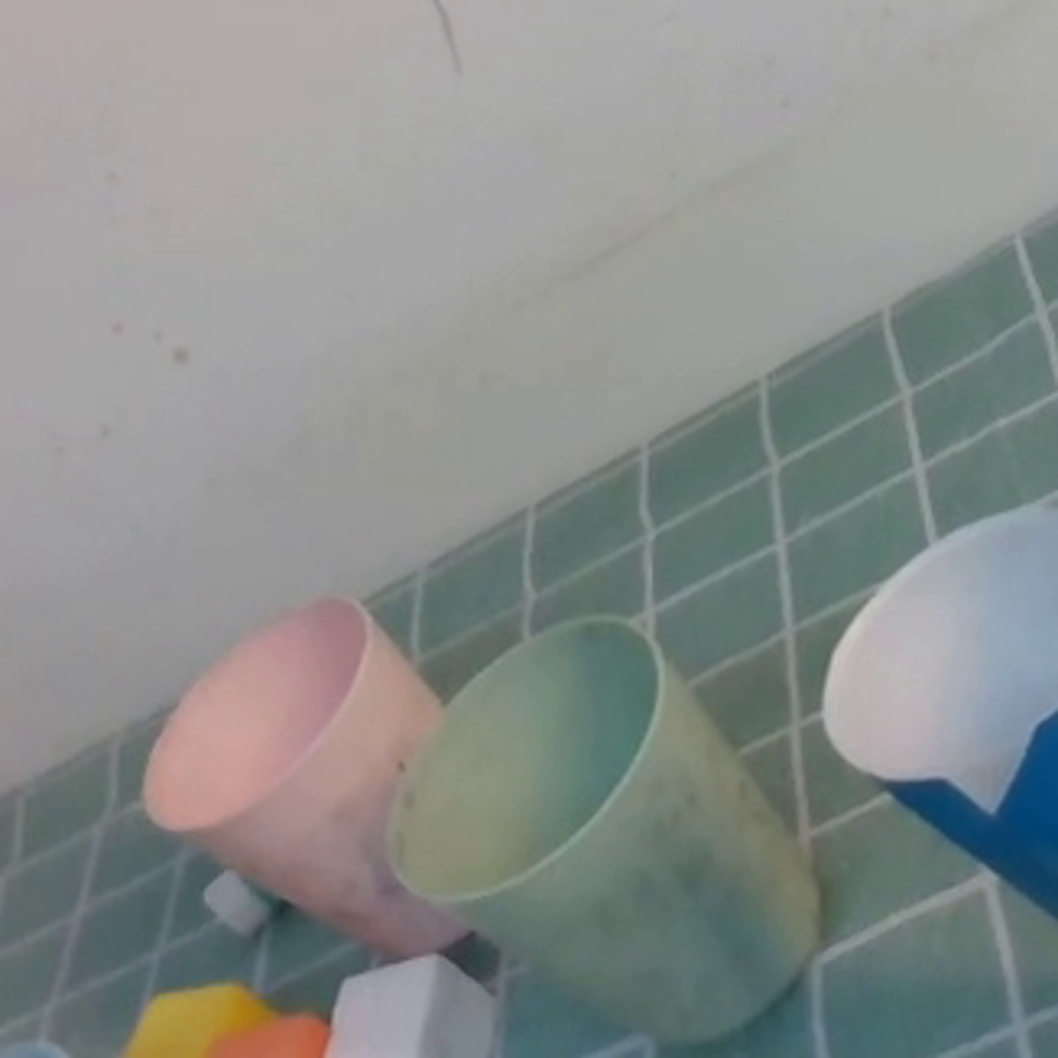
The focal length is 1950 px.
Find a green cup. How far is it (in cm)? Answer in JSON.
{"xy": [615, 819], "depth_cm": 42.0}
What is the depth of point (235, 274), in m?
0.645
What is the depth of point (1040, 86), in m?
0.621
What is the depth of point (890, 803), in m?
0.500
